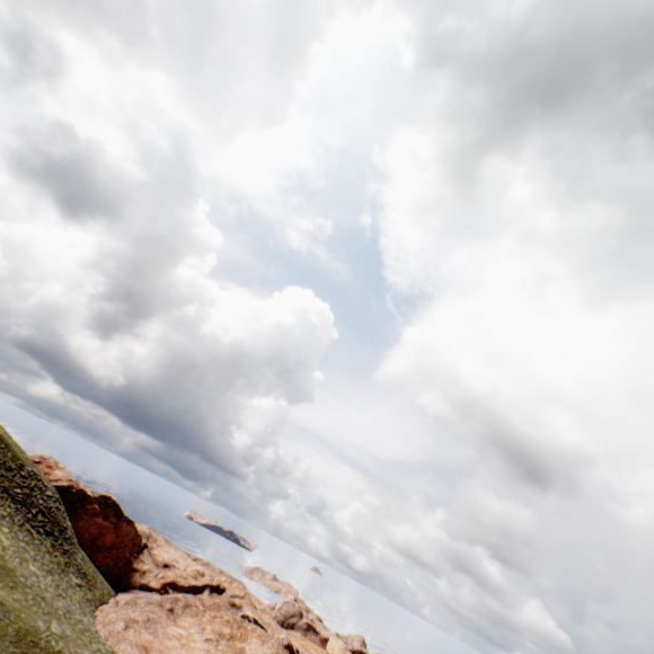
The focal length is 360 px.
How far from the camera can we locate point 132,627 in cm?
3431

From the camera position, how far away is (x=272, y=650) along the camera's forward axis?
168ft

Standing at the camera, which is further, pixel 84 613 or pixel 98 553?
pixel 98 553

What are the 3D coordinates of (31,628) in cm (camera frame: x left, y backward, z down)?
(1763, -2180, 1811)

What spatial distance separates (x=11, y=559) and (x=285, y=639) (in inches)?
1638

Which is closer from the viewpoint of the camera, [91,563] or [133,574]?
[91,563]

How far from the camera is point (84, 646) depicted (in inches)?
995

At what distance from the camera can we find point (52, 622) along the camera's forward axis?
24.8 m

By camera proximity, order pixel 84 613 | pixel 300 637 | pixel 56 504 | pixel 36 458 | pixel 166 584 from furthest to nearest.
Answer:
pixel 300 637 → pixel 166 584 → pixel 36 458 → pixel 56 504 → pixel 84 613

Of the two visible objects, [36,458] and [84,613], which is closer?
[84,613]

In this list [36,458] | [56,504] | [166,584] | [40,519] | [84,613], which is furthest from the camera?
[166,584]

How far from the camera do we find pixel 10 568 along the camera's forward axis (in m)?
26.9

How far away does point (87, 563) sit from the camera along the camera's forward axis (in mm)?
42099

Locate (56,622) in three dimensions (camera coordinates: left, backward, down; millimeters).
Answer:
(18830, -25478, 20805)

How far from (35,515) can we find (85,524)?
52.7ft

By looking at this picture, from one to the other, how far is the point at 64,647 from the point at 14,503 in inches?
762

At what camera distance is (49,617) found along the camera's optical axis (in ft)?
83.1

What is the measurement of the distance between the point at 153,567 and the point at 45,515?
108ft

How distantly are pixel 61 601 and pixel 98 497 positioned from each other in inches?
1026

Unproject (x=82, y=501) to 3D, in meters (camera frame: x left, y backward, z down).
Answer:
(34.09, -51.30, 24.60)

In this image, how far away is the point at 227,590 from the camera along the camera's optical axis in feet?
232

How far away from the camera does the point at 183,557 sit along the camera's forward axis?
77.7 metres

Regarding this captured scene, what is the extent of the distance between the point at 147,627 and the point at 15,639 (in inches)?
830
